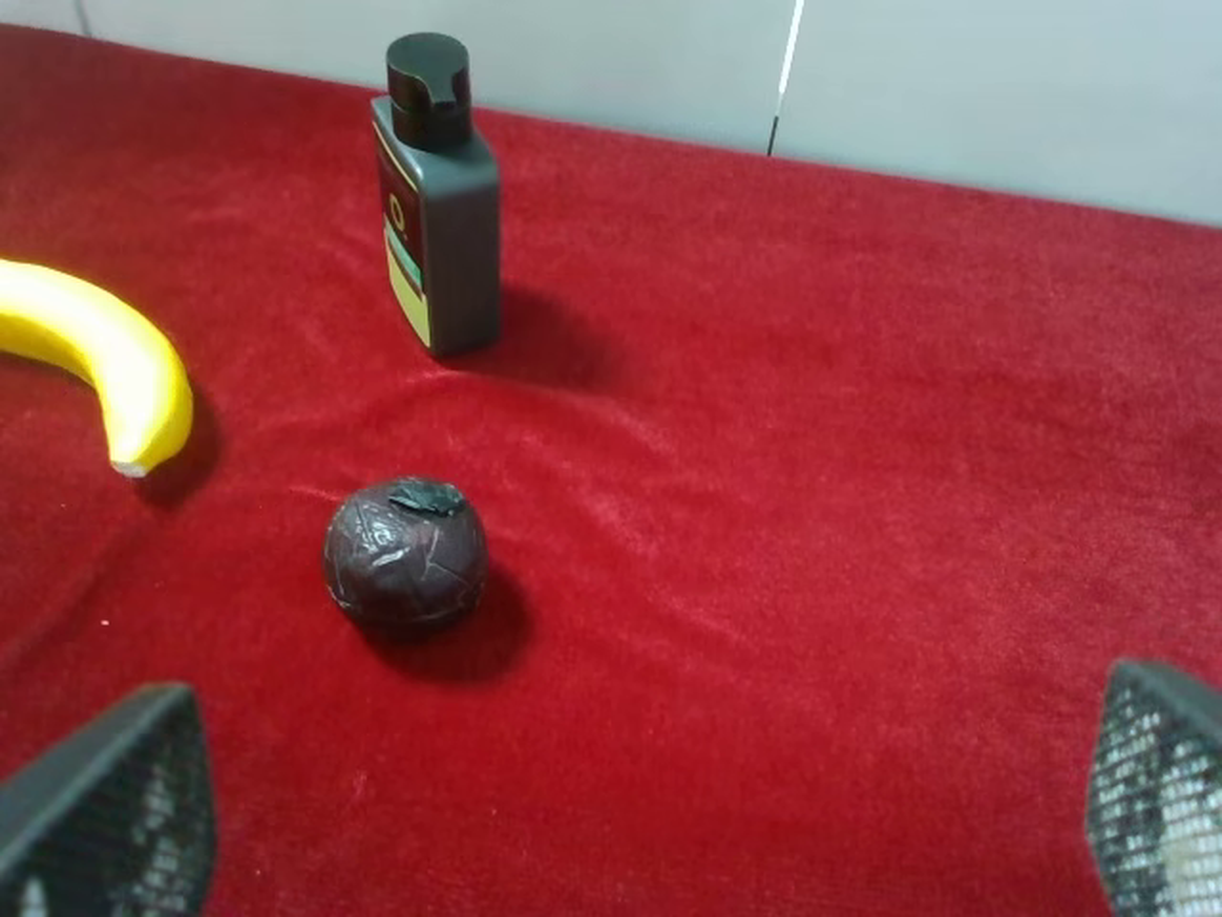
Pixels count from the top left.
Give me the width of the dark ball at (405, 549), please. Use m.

0.057m

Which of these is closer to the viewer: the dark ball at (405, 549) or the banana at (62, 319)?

the dark ball

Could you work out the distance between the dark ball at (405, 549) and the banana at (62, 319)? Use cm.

19.8cm

